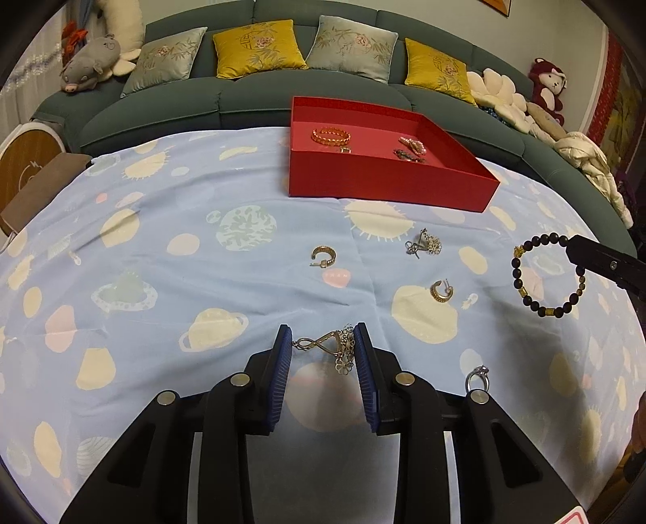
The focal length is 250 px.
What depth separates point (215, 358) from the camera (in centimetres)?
12.8

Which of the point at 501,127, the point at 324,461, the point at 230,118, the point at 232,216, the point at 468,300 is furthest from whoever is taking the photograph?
the point at 501,127

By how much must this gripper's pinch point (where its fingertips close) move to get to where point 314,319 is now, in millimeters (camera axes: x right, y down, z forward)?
(-6, -5, 22)

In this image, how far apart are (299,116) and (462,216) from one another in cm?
29.9

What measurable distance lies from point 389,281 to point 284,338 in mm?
99

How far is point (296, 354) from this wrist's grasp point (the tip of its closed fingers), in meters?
0.022

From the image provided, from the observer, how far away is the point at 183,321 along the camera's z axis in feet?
0.452

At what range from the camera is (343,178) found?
217 mm

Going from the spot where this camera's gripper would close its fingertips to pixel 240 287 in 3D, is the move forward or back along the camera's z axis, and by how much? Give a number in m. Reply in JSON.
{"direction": "forward", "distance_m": 0.030}

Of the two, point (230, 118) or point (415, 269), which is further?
point (230, 118)

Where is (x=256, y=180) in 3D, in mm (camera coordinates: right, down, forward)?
(-70, -93, 240)

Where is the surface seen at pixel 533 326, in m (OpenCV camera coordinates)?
(0.188, 0.050, 0.163)

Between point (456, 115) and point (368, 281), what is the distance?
3.362 ft

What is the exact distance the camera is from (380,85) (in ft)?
2.624

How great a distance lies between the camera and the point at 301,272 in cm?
17.4

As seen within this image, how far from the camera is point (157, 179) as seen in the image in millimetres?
236

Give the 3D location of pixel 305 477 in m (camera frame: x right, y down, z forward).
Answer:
(-0.010, 0.103, 0.094)

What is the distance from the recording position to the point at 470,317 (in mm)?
164

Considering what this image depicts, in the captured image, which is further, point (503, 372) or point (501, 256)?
point (501, 256)

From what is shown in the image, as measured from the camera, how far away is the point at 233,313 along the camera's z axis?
14.8 centimetres

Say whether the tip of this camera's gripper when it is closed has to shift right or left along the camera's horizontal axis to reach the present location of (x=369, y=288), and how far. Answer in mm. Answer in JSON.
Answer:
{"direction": "right", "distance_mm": 31}

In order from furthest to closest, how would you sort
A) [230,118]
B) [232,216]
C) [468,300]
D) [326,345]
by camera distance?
1. [230,118]
2. [232,216]
3. [468,300]
4. [326,345]

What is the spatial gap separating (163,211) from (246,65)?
103.3 centimetres

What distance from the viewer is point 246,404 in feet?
0.220

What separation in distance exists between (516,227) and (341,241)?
0.251m

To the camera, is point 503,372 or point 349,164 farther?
point 349,164

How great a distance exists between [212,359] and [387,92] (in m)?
1.021
